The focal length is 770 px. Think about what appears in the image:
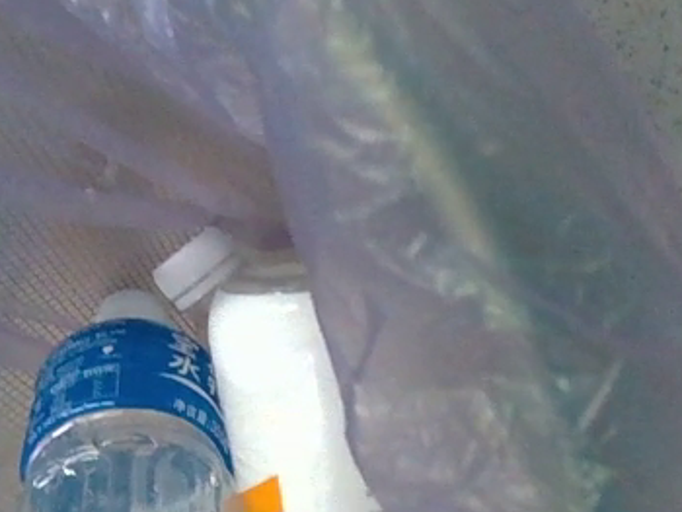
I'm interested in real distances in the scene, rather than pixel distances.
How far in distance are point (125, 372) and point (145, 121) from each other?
0.074m

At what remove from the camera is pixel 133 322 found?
0.249m

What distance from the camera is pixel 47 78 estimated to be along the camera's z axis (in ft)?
0.618

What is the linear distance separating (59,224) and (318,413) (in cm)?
11.3

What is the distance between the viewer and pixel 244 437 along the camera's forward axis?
0.207 m

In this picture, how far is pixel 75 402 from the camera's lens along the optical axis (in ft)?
0.720

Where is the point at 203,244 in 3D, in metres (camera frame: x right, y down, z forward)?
(-0.050, -0.004, 0.279)

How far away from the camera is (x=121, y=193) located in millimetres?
251

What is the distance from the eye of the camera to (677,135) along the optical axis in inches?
12.91

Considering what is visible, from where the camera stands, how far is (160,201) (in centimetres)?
26.3

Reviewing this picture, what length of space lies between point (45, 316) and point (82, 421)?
2.82 inches

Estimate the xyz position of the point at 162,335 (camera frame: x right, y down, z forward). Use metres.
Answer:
(-0.058, 0.026, 0.246)

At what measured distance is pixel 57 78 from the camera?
0.619ft

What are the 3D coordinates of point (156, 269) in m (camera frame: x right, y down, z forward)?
(-0.070, 0.006, 0.291)

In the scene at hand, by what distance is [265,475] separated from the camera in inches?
8.06
